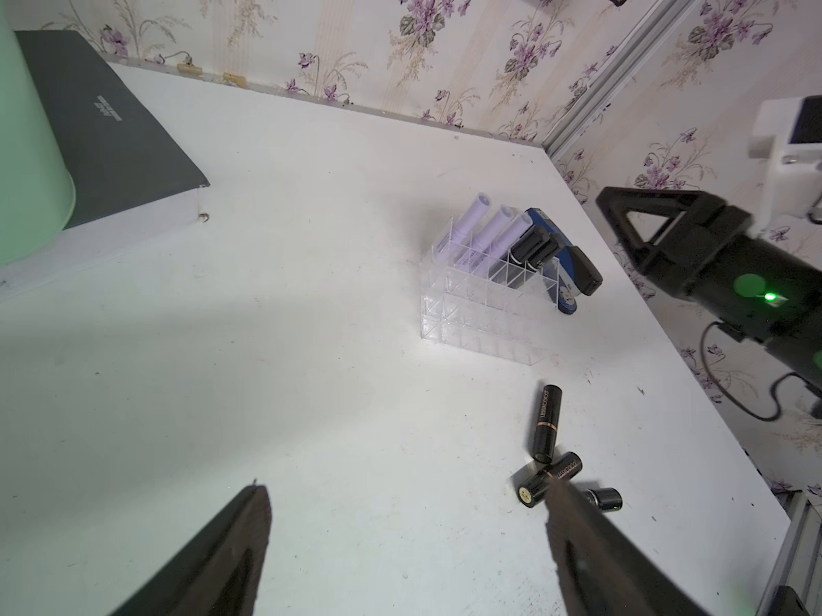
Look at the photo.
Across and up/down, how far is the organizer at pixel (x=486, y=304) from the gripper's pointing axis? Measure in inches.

3.6 inches right and 3.9 inches down.

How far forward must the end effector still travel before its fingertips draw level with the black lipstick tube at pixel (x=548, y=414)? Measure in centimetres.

20.7 centimetres.

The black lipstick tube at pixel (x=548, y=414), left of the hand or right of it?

Right.

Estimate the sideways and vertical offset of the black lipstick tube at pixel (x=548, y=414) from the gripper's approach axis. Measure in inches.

5.6 inches right and 6.6 inches down.

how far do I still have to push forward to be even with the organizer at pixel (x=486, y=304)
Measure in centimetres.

30.5 centimetres.

